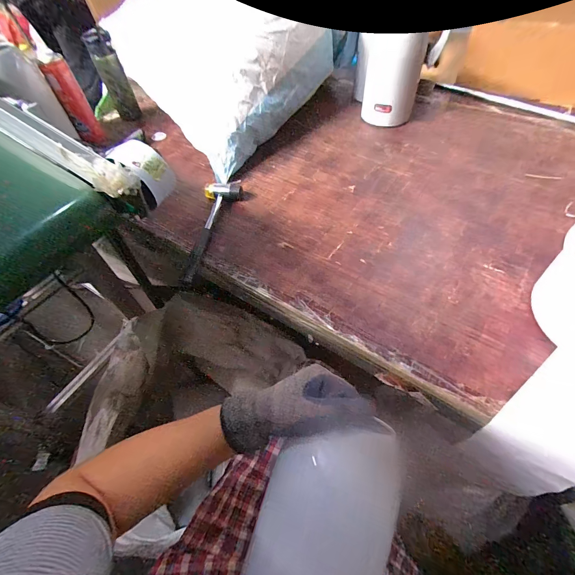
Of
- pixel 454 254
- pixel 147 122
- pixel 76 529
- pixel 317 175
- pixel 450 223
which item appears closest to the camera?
pixel 76 529

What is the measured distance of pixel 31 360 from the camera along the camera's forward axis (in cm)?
87.7

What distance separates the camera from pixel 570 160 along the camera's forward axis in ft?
2.350

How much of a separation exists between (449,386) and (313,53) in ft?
2.663

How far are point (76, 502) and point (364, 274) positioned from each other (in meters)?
0.487

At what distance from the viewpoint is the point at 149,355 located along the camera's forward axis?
90.8cm

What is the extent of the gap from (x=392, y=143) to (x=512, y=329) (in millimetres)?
559

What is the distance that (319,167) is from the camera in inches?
29.98

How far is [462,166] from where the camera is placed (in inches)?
29.44

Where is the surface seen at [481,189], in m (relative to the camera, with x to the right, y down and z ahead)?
(0.442, -0.224, 0.693)

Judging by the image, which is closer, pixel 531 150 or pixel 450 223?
pixel 450 223

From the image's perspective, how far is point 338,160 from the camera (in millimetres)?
779

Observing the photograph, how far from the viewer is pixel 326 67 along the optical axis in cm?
84.4

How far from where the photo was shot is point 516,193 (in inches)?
26.55

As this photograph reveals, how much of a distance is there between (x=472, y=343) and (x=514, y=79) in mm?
1015

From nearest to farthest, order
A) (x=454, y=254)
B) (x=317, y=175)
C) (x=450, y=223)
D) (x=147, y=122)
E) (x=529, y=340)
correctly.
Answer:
(x=529, y=340), (x=454, y=254), (x=450, y=223), (x=317, y=175), (x=147, y=122)

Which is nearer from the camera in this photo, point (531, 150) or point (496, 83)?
point (531, 150)

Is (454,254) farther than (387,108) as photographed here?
No

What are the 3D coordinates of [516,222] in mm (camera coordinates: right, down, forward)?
(469, -134, 624)

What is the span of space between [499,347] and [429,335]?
99 mm

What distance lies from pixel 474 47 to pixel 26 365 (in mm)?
1692

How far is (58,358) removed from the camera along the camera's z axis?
3.122ft

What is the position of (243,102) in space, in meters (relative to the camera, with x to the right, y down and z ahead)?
(-0.099, -0.419, 0.690)
